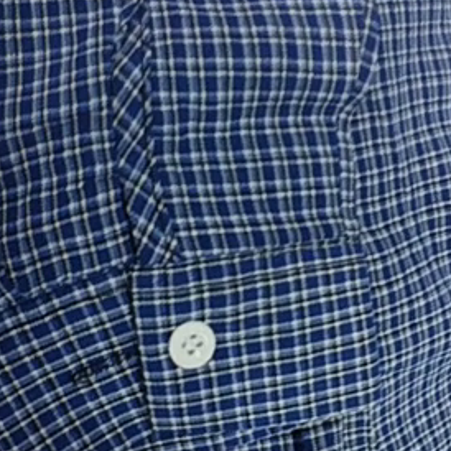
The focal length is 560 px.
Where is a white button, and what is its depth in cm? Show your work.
Pixel: (193, 341)
Edges: (191, 321), (191, 369)
Size in pixels = 369 − 321 = 48 px
Real size ≈ 1.3 cm
Depth = focal length × real size / size in pixels = 560 × 1.3 / 48 = 15.2 cm
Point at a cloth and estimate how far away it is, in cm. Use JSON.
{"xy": [336, 106], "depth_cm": 15.0}
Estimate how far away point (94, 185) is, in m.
0.126
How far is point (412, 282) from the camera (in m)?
0.189
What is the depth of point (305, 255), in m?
0.152
